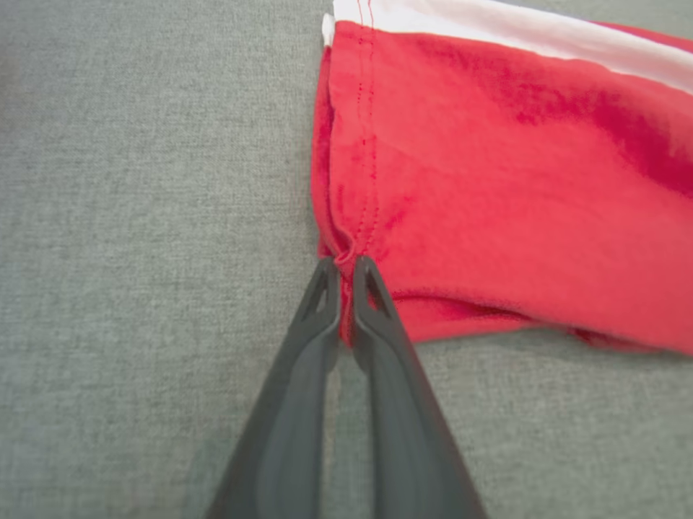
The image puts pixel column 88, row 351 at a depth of 9.8 centimetres.
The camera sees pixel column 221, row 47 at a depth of 15.4 centimetres.
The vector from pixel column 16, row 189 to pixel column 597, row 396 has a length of 20.4 centimetres.
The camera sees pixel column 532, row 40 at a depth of 15.9 centimetres.
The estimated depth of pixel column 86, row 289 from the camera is 10.4 centimetres.
